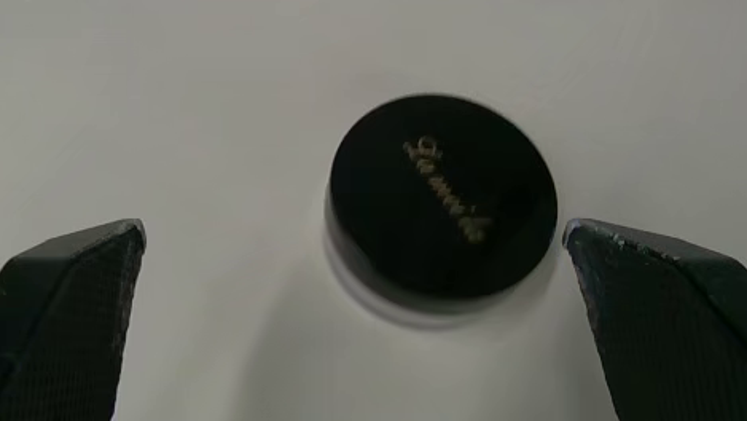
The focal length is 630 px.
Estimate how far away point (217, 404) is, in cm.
14.7
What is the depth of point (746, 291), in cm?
6.8
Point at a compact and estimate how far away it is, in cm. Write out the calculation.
Location: (443, 200)
Edges: (331, 168), (550, 241)
Size in pixels = sqrt((550 - 331)^2 + (241 - 168)^2) = 231 px
Real size: about 5.4 cm
Distance from the camera = focal length * real size / size in pixels = 630 * 5.4 / 231 = 14.7 cm
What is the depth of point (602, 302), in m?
0.090
